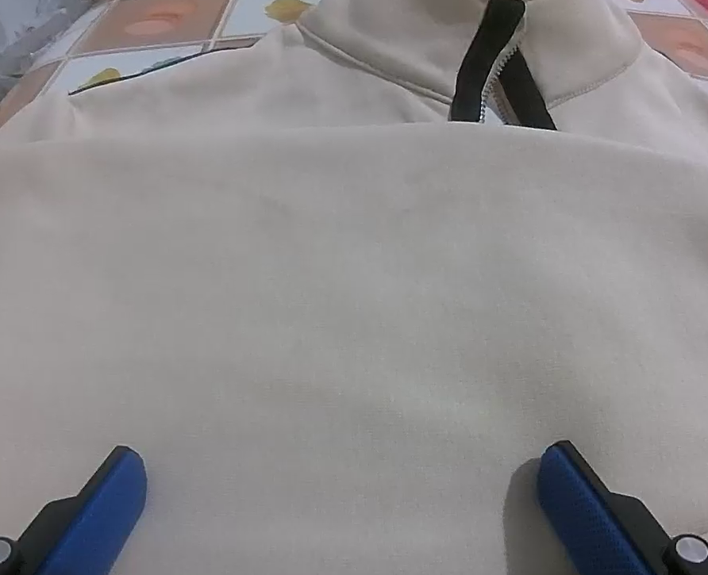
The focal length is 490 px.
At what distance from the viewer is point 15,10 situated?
1.143m

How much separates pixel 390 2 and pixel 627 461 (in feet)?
0.650

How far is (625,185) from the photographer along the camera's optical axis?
6.26 inches

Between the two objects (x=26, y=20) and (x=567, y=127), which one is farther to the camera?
(x=26, y=20)

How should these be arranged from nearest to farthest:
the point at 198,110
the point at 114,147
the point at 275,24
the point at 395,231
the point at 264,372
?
the point at 264,372 < the point at 395,231 < the point at 114,147 < the point at 198,110 < the point at 275,24

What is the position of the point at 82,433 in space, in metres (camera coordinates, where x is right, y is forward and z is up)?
(-0.071, 0.109, -0.037)

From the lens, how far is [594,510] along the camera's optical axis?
80mm

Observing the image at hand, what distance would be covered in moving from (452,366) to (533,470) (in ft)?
0.112

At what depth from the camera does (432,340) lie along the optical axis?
0.413 ft

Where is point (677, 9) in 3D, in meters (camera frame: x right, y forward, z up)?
(0.300, 0.324, 0.263)

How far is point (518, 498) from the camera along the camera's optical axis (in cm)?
10.3

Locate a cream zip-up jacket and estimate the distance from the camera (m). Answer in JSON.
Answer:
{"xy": [338, 304], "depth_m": 0.133}

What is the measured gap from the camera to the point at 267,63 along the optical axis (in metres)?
0.205

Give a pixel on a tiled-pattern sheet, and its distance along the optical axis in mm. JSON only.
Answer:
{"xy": [172, 10], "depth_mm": 290}

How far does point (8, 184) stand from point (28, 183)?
0.010 meters

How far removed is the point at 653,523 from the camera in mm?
70

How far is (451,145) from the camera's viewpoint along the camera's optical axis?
165 mm

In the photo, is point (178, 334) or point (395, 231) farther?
point (395, 231)

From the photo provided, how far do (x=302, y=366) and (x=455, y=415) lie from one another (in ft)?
0.132
